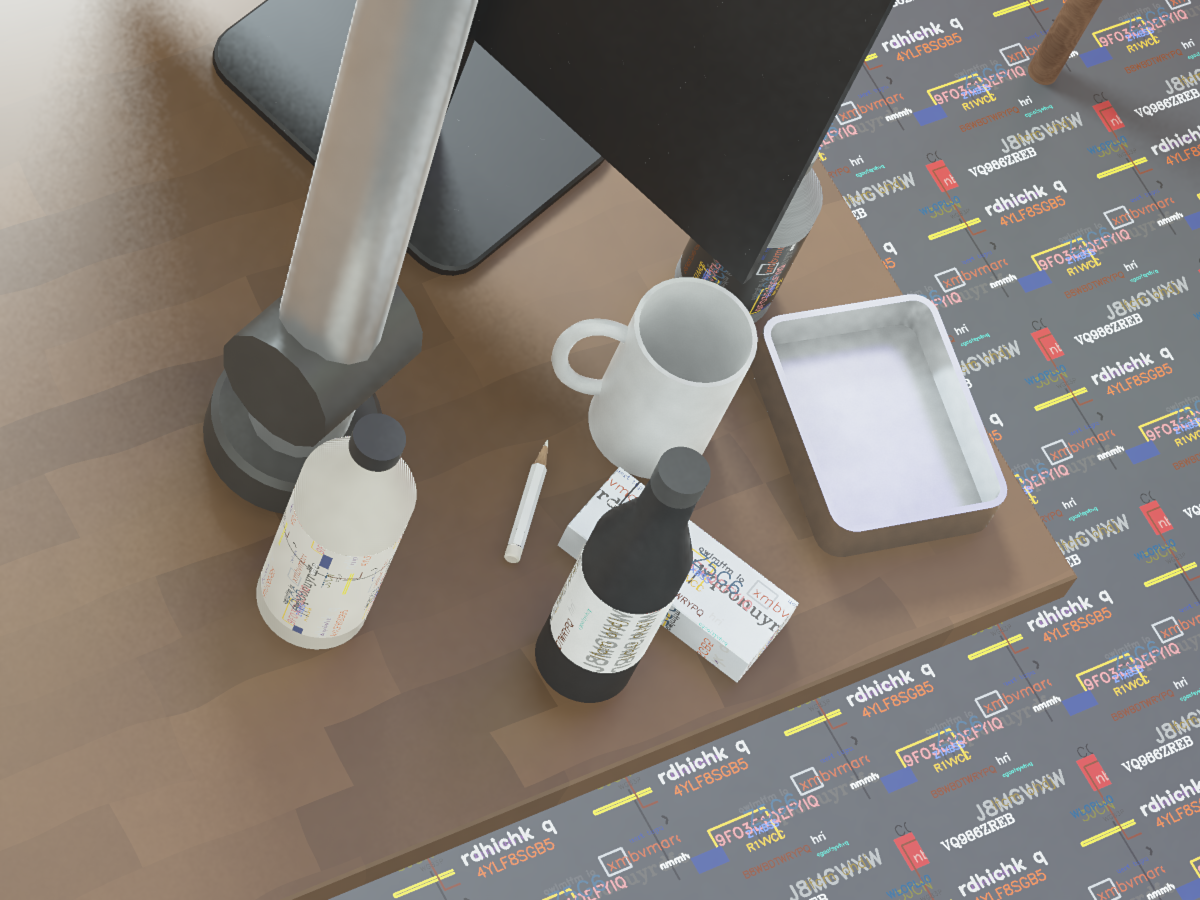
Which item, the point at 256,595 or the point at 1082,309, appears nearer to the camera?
the point at 256,595

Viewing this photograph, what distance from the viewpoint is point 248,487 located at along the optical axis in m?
2.720

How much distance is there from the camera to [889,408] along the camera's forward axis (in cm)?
287.9

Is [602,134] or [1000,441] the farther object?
[1000,441]

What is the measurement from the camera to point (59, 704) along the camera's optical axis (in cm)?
264.2

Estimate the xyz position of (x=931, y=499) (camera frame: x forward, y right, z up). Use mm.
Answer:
(2853, 205, -31)

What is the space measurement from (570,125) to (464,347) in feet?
0.498

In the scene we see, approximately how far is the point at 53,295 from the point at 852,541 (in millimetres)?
505

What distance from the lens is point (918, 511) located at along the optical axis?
2.846 m

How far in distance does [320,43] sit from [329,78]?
0.086ft

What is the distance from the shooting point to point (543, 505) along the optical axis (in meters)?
2.786

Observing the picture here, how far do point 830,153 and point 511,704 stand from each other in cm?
145.8

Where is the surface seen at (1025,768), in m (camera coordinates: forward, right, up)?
(3.828, 0.353, -0.264)

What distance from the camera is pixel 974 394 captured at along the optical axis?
400.0 centimetres

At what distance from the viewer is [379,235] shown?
8.283ft

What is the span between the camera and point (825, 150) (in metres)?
4.089

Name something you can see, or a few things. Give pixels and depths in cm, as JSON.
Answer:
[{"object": "tray", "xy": [877, 425], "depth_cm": 287.0}, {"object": "mug", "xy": [664, 371], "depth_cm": 271.9}]
